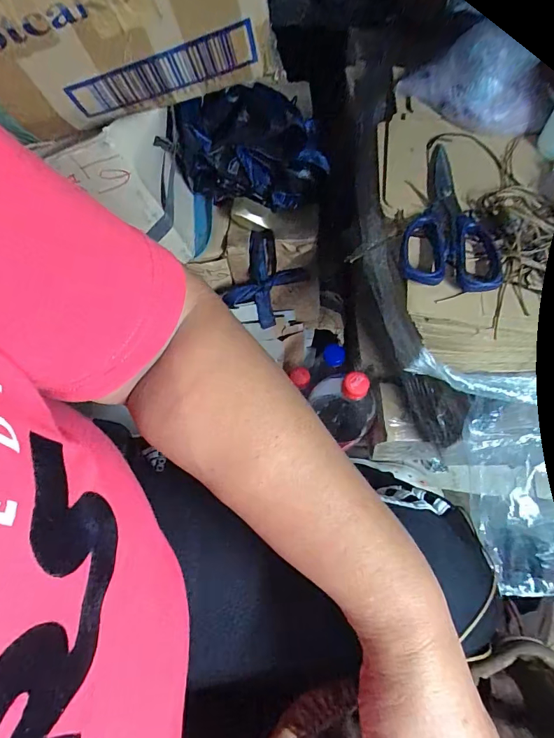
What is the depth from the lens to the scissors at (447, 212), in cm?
36.8
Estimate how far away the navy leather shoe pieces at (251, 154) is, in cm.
45.8
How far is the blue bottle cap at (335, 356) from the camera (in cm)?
61.2
